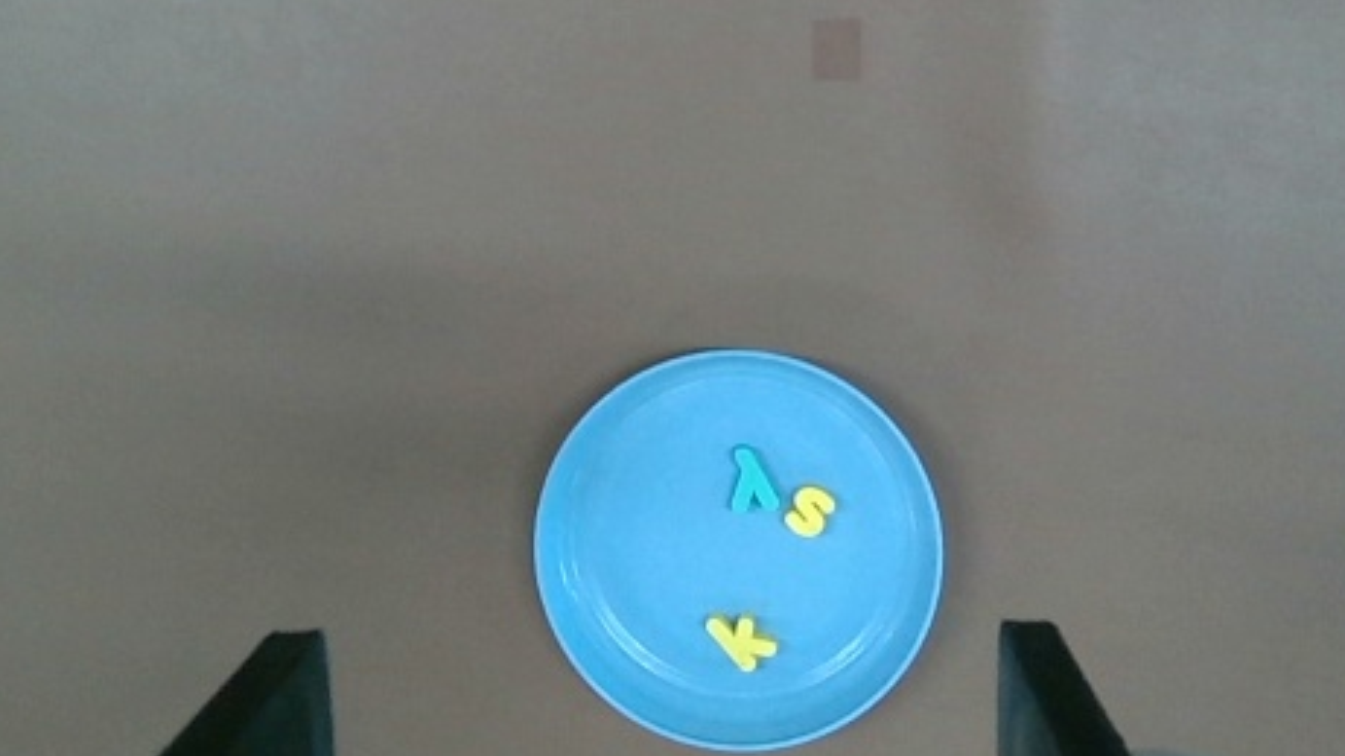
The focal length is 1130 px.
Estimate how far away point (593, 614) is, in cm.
56.4
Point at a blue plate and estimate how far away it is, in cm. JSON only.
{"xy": [684, 515], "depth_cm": 56.3}
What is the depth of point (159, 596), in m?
0.589
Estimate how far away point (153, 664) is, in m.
0.591
